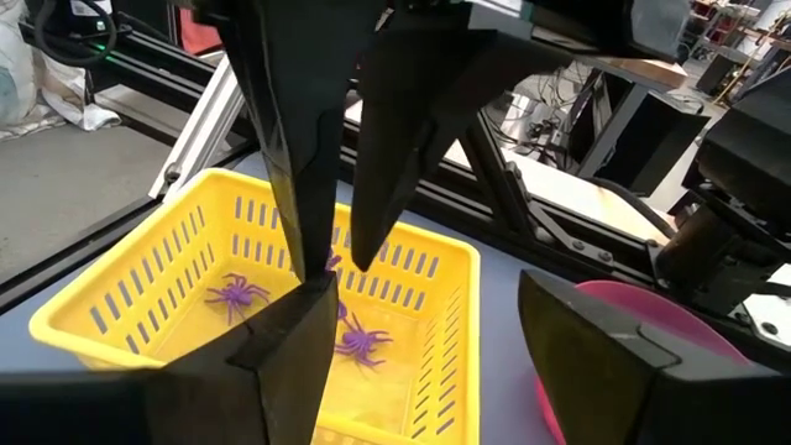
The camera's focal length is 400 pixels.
Q1. If this photo were mirrored left to right, would the part of the yellow basket at x=130, y=317 end up on the left half?
A1. No

Q2. To get farther from the purple spider at x=237, y=292, which way should the gripper slide sideways in the camera's view, right or left?
A2. Right

Q3. Would nudging the purple spider at x=237, y=292 a little to the left in the camera's view make the gap between the purple spider at x=237, y=292 and the gripper smaller or larger?
A3. Larger

Q4. Suppose I mirror this picture across its horizontal axis. Would the yellow basket at x=130, y=317 then appear on the right or left?
A4. Left

